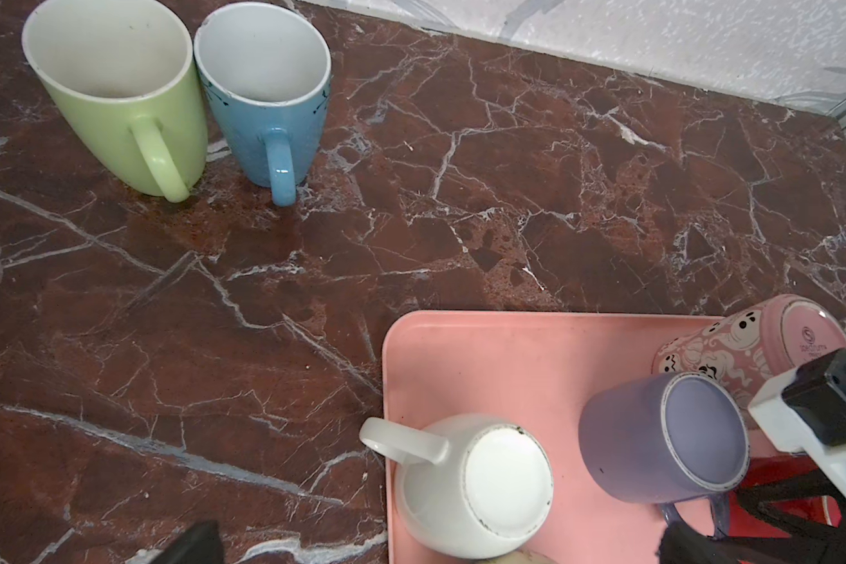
how far r the fingers from the purple mug @ column 661, row 428
Report lengths in mm.
=> roughly 240 millimetres
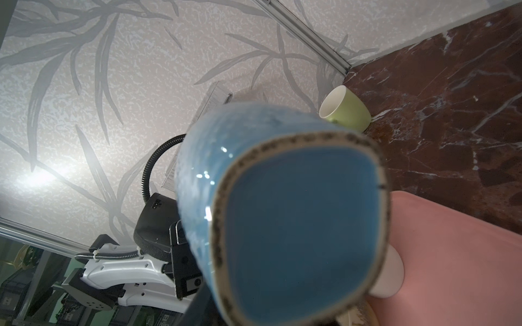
how far r the fingers from the pink tray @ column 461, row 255
Report lengths in mm.
=> roughly 283 millimetres
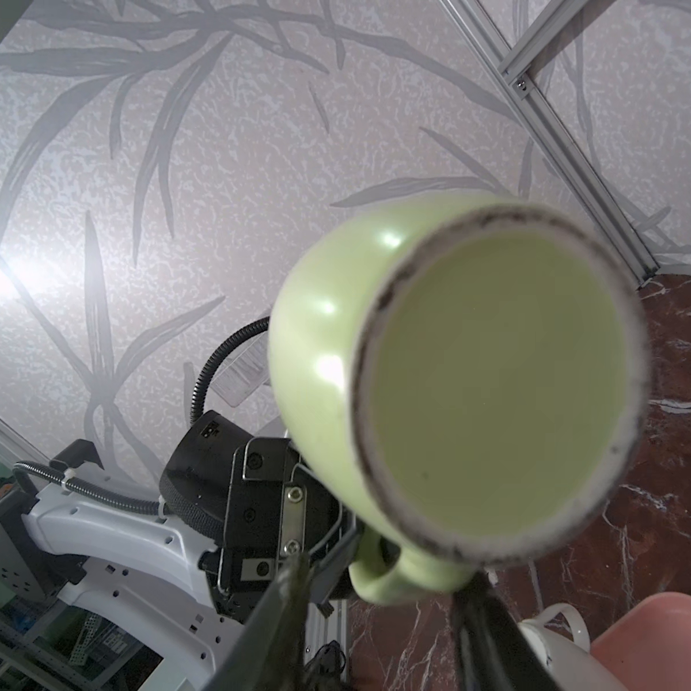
how far r the fingers from the pink tray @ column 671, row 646
Report lengths in mm.
=> roughly 337 millimetres
